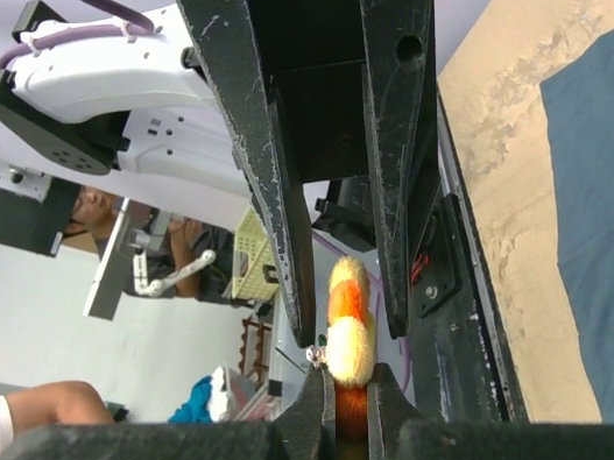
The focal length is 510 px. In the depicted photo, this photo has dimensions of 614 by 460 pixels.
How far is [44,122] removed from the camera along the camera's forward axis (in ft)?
1.371

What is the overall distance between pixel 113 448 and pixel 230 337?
10.157 ft

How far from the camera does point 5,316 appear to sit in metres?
2.657

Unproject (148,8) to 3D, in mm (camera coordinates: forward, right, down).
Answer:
(716, -213, -301)

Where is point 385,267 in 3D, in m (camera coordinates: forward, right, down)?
(0.146, 0.023, 0.011)

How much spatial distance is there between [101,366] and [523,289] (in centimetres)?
266.8

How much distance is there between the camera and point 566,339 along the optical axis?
0.358 metres

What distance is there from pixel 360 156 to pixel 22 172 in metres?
1.234

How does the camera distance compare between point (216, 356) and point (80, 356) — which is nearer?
point (80, 356)

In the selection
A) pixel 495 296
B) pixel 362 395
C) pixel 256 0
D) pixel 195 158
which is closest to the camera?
pixel 362 395

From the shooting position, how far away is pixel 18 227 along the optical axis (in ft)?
4.035

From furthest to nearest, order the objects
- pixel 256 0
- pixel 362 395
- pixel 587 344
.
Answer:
pixel 587 344 → pixel 256 0 → pixel 362 395

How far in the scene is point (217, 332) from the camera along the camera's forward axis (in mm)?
3018

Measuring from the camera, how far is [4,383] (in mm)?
2517

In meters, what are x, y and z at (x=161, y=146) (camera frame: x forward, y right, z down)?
(0.483, -0.132, -0.077)

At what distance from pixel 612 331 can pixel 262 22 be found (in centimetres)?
30.4

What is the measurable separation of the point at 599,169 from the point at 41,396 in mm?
1015

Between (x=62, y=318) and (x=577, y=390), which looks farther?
(x=62, y=318)

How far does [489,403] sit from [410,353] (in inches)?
5.73

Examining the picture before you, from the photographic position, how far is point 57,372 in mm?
2616

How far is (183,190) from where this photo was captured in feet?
3.889

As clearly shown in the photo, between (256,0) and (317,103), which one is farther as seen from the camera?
(317,103)

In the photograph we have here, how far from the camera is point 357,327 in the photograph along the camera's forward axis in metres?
0.132
